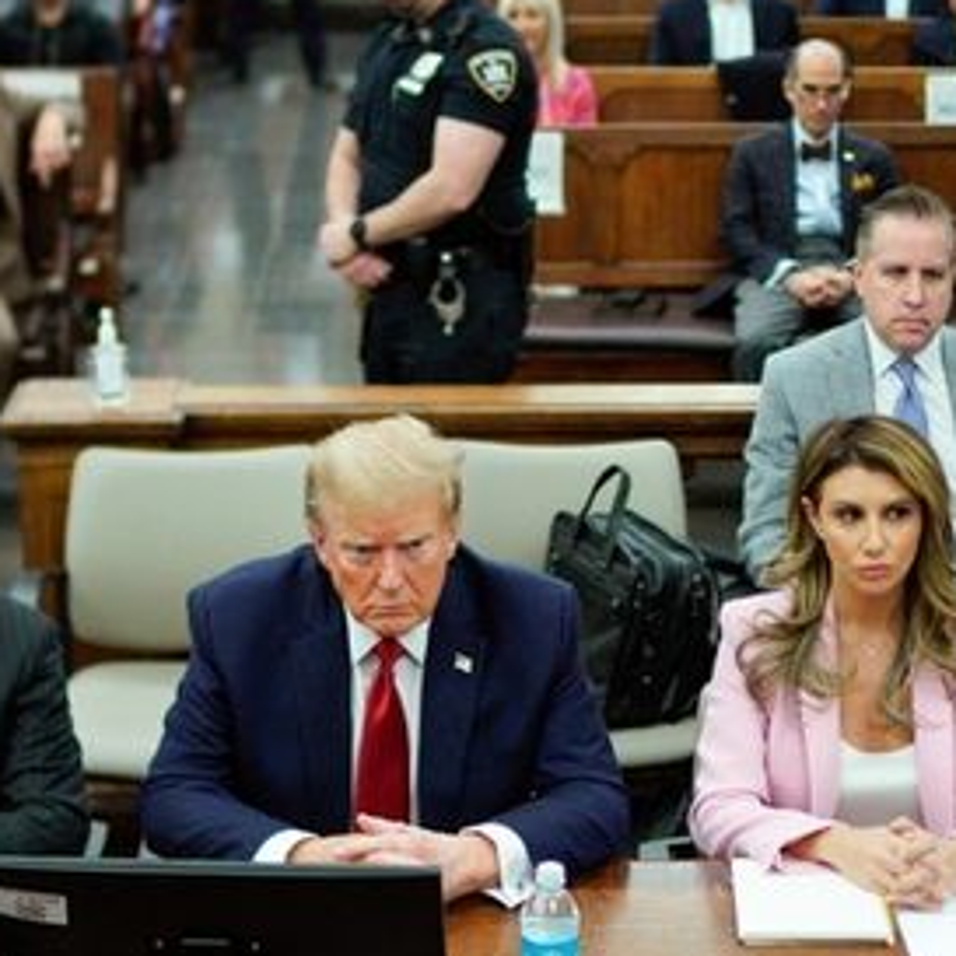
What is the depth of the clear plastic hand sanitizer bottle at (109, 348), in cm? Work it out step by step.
Edges: (101, 306), (114, 404)
True span ≈ 18.5 cm
Span in the image = √((114 - 101)² + (404 - 306)²) = 99 px
Focal length ≈ 2880 px
Depth = focal length × true span / span in the image = 2880 × 18.5 / 99 = 538.2 cm
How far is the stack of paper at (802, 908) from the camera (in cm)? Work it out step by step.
Edges: (732, 910), (889, 910)
True span ≈ 19.0 cm
Span in the image = 889 - 732 = 157 px
Depth = focal length × true span / span in the image = 2880 × 19.0 / 157 = 348.5 cm
